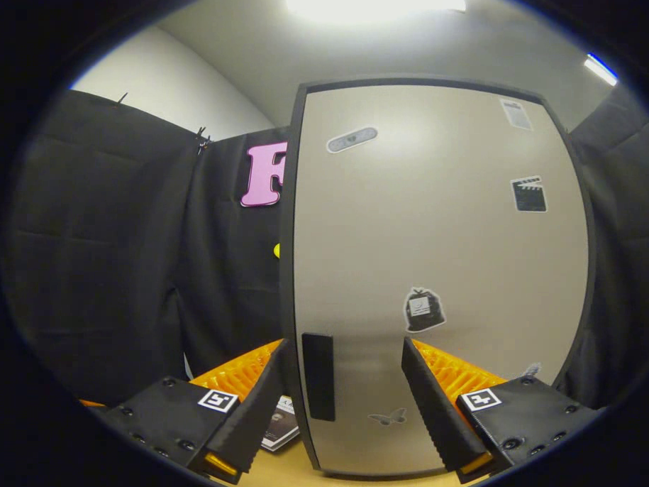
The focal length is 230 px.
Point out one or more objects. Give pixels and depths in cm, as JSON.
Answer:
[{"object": "handle", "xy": [318, 375], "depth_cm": 20.5}]

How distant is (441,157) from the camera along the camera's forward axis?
0.630 feet

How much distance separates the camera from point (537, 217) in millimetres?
156

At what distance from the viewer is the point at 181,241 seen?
781 millimetres

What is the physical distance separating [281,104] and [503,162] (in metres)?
2.297

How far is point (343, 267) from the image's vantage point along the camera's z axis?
212 millimetres

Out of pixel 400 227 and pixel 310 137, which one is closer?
pixel 400 227

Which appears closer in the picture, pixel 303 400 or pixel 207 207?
pixel 303 400

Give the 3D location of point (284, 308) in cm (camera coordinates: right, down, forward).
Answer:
(-4.2, 7.6, 22.5)

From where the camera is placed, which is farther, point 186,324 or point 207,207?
point 207,207

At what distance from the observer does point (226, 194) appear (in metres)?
0.837

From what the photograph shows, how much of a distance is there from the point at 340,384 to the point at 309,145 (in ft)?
0.988

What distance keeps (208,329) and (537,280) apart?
2.994 feet

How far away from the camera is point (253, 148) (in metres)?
0.907

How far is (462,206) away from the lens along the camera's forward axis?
0.184 meters

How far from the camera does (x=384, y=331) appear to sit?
0.643 ft

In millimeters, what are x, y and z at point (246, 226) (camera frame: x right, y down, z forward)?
(-289, -73, 801)

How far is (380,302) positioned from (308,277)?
0.075m
